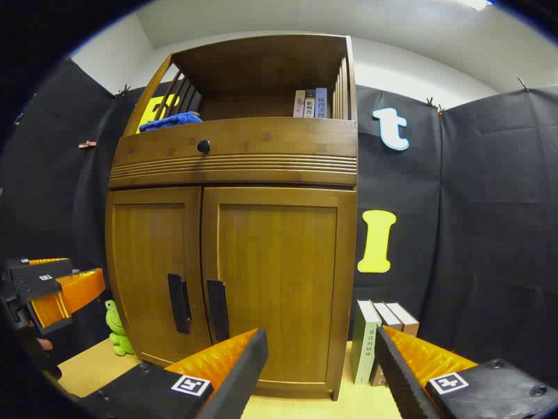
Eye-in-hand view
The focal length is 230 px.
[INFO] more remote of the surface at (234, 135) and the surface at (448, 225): the surface at (448, 225)
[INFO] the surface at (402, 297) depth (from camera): 922 mm
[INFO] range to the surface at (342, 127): 401 mm
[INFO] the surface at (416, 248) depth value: 929 mm
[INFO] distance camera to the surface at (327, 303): 369 mm
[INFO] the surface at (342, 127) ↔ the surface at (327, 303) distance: 383 mm
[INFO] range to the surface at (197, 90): 817 mm
